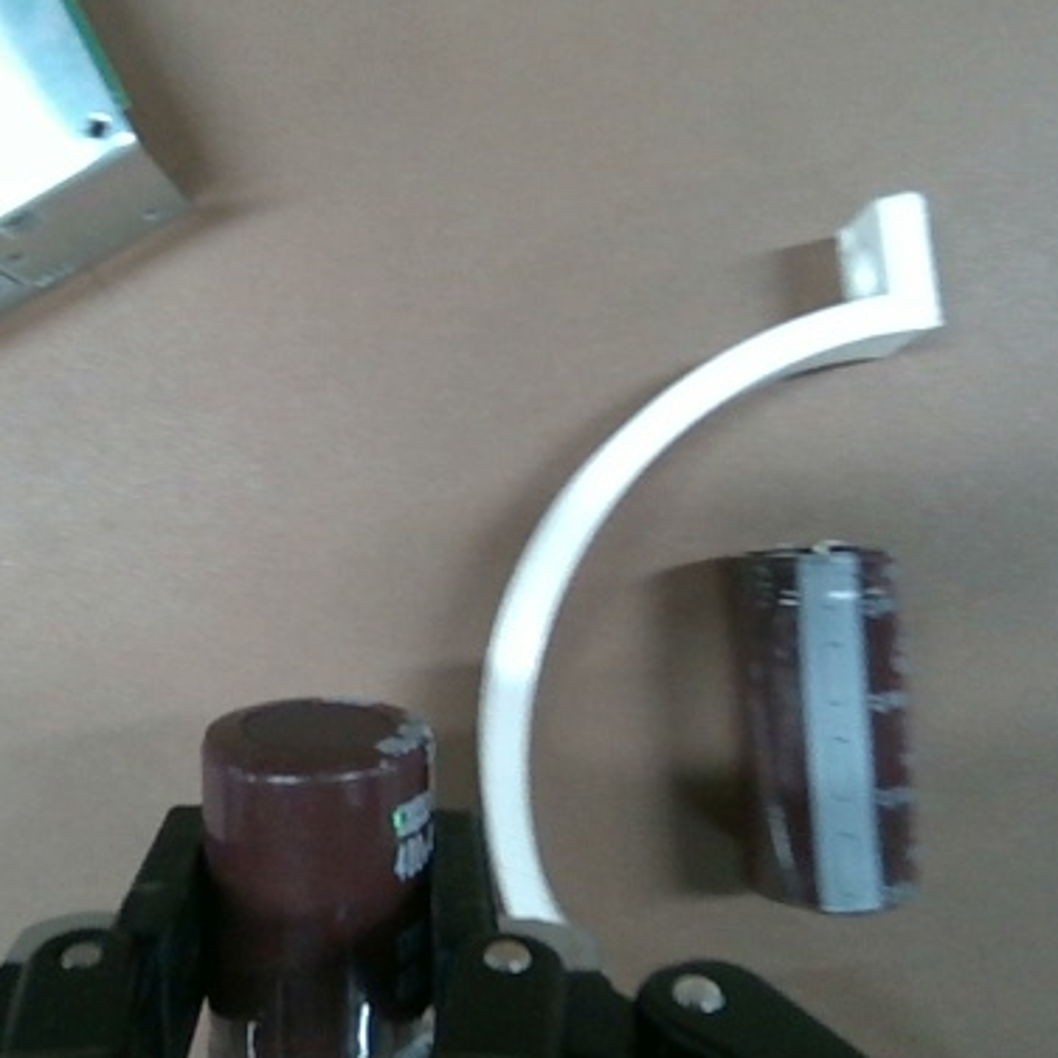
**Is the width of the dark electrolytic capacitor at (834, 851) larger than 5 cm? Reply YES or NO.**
NO.

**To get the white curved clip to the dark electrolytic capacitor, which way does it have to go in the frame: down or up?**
Down.

